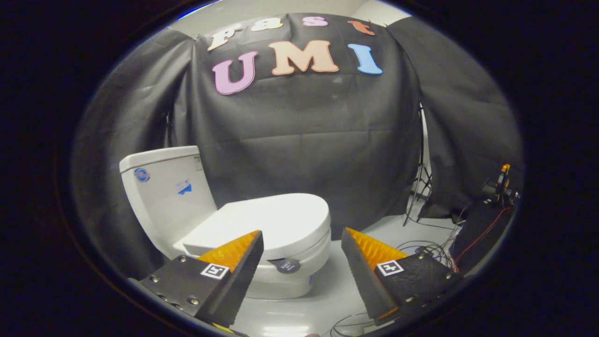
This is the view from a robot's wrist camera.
What's the camera depth reading for the thin light stand located at (419, 178)?
~0.835 metres
Is it the case that pixel (301, 75) lies farther from the camera than pixel (371, 202)? Write 1 for yes and 0 for no.
0
In this picture, how far from the camera is pixel (368, 134)?
~0.685 metres
From the viewpoint of this shot, is pixel (246, 117) under 0.99 metres away? Write 1 for yes and 0 for no.
1
For this image, determine the depth of pixel (338, 88).
~0.660 metres
Could you estimate how far pixel (281, 142) is from the camera?
~0.724 metres
What is the depth value of pixel (427, 231)?
~0.660 metres
